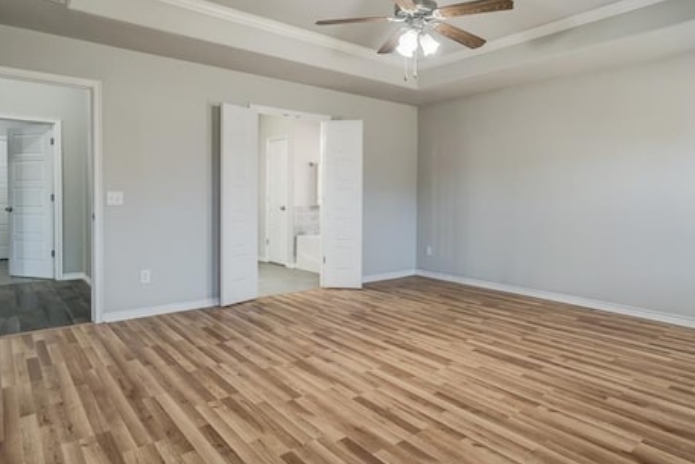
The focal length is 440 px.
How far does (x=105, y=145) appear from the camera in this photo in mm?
4413

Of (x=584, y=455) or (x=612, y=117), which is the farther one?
(x=612, y=117)

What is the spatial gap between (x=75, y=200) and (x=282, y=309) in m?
3.96

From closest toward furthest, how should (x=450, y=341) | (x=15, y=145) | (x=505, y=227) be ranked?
(x=450, y=341), (x=505, y=227), (x=15, y=145)

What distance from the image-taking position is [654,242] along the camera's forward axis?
4089 mm

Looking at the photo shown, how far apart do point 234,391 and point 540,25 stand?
160 inches

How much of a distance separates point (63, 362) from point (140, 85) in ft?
8.39

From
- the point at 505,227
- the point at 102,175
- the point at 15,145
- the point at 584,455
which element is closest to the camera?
the point at 584,455

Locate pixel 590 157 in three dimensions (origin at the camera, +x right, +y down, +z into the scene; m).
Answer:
(2.68, -0.82, 4.54)

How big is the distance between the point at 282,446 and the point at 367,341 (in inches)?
62.1

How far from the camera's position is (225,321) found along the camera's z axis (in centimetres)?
448

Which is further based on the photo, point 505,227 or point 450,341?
point 505,227

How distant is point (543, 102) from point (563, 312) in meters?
2.42

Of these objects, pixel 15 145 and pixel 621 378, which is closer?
pixel 621 378

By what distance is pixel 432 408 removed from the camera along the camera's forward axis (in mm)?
2581

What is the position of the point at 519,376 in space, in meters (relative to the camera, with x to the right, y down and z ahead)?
(1.17, 0.97, 2.95)

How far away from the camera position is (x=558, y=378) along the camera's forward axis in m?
2.89

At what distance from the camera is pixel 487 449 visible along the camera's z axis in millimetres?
2145

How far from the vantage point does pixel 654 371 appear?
2.91 m

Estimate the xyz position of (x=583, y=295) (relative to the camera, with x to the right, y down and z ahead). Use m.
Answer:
(2.64, 0.71, 4.71)

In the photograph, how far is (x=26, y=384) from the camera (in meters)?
3.17

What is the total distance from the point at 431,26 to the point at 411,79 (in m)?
2.45

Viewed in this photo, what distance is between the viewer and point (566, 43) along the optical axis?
12.8 feet
